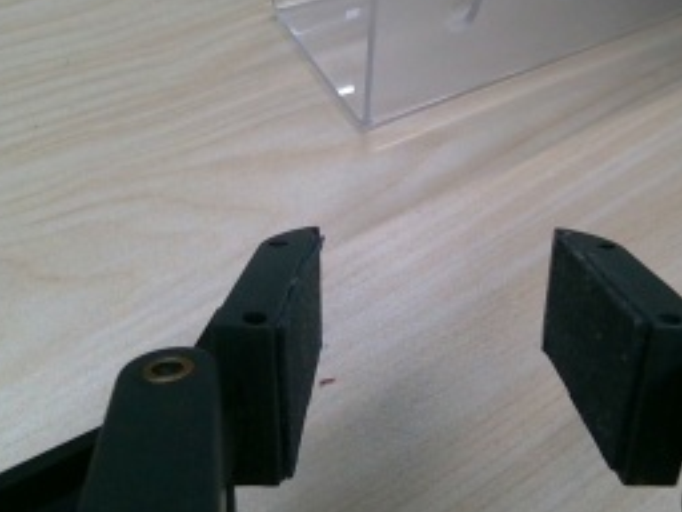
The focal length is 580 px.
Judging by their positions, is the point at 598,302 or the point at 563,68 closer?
the point at 598,302

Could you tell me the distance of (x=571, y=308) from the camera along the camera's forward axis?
0.309 feet

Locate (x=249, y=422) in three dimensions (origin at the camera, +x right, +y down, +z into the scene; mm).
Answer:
(-12, 23, 81)

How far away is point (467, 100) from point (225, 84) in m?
0.076

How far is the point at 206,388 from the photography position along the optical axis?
0.070m

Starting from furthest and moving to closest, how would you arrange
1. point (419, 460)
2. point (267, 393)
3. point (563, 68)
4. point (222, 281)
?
point (563, 68) > point (222, 281) > point (419, 460) > point (267, 393)

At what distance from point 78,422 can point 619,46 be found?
20.6cm

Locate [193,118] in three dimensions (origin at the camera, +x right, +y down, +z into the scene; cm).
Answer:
(-4.3, -4.0, 17.8)

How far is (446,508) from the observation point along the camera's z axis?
0.117 m

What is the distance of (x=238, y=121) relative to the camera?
0.178 meters

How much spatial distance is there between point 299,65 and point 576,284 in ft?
0.428

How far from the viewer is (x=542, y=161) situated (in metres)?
0.171

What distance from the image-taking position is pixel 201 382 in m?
0.071

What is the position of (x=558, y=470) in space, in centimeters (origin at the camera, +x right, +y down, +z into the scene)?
(4.7, 4.7, 12.0)

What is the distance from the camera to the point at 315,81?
0.188 m

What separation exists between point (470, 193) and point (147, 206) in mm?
88

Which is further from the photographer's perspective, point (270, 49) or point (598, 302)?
point (270, 49)

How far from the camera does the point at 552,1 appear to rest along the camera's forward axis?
16.9 centimetres

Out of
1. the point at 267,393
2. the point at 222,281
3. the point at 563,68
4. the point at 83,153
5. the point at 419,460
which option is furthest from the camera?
the point at 563,68

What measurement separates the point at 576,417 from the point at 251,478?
8.1cm

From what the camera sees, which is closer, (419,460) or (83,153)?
(419,460)

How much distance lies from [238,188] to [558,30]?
0.370ft

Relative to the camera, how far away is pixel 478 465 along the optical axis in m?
0.122
